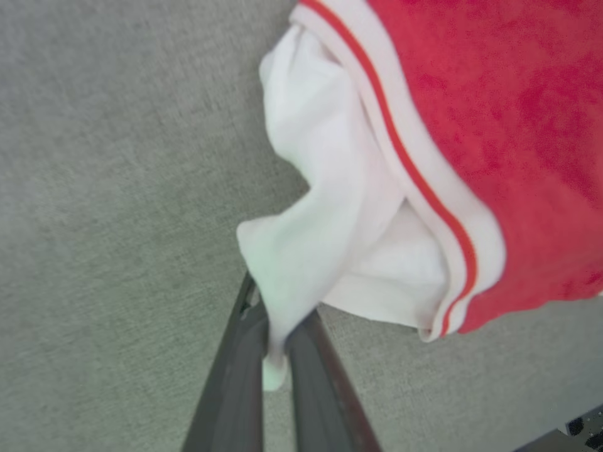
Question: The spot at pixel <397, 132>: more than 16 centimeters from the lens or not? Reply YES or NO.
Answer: NO

